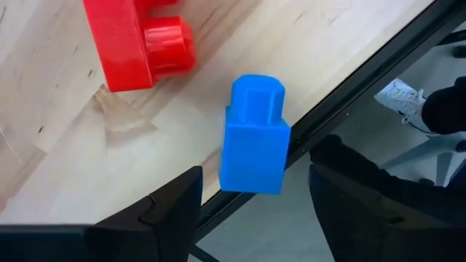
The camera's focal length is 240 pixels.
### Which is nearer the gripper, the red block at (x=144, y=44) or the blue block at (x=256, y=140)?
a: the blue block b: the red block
a

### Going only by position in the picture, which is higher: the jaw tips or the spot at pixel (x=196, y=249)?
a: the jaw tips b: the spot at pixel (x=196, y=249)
a

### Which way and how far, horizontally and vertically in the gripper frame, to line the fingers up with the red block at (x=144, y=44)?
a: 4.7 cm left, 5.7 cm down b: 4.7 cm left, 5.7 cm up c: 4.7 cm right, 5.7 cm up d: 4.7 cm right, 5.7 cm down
b

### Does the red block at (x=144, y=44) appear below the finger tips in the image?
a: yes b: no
b

